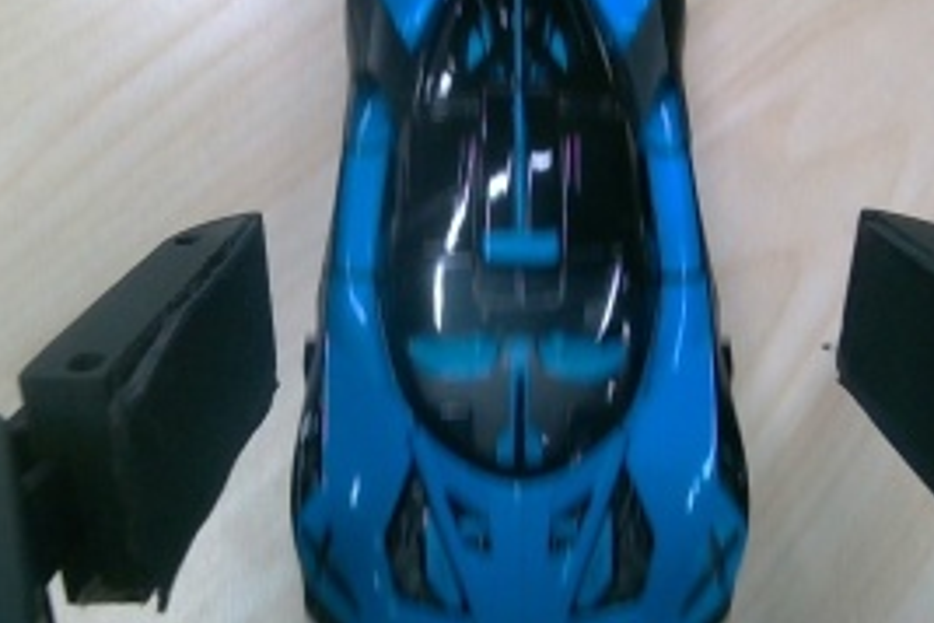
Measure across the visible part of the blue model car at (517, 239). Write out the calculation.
Physical size ≈ 6.0 cm
Edges: (330, 239), (701, 239)
Size in pixels = 701 - 330 = 371 px
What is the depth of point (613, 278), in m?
0.12
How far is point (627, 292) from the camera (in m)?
0.12
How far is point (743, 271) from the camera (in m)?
0.15
